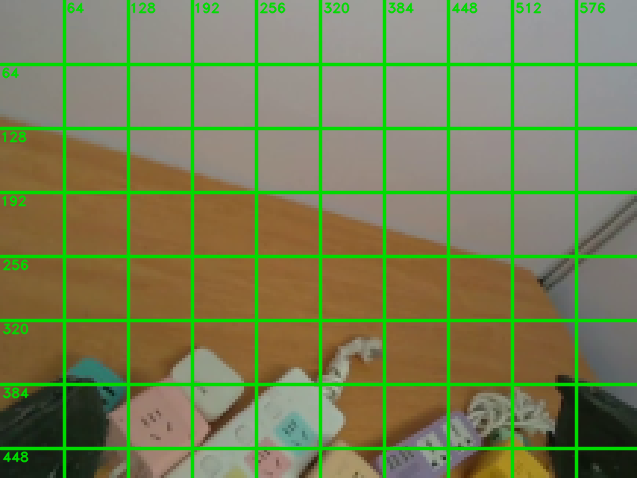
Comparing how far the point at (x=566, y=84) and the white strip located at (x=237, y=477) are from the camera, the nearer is the white strip located at (x=237, y=477).
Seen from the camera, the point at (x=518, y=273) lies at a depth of 982 mm.
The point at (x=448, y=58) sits 652 mm from the camera.
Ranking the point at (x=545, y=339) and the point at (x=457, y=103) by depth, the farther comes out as the point at (x=545, y=339).
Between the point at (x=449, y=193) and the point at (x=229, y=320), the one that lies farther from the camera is the point at (x=449, y=193).
